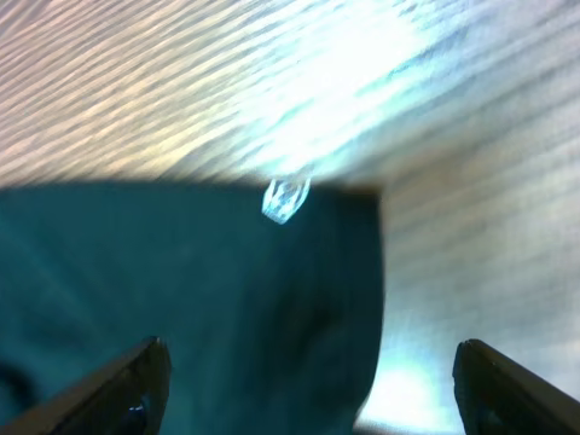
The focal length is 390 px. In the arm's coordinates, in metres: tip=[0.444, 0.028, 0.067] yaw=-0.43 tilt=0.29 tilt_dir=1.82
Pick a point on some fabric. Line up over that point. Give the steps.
Fabric: pixel (79, 267)
Going straight down, the gripper lands at: (342, 265)
Gap right in the image ≈ -0.130 m
Gap up in the image ≈ -0.012 m
Image right, in the arm's axes = (cos(yaw), sin(yaw)) = (cos(-0.43), sin(-0.43)) = (0.909, -0.417)
Image up, in the arm's axes = (-sin(yaw), cos(yaw)) = (0.417, 0.909)
Move = gap right × image right + gap up × image up = -0.130 × (0.909, -0.417) + (-0.012) × (0.417, 0.909) = (-0.123, 0.043) m
New position = tip + move = (0.444, 0.028) + (-0.123, 0.043) = (0.321, 0.071) m
Length of the move = √((-0.123)² + 0.043²) = 0.130 m
Lined up before the move (within 0.02 m)? 0.130 ≥ 0.02, so no
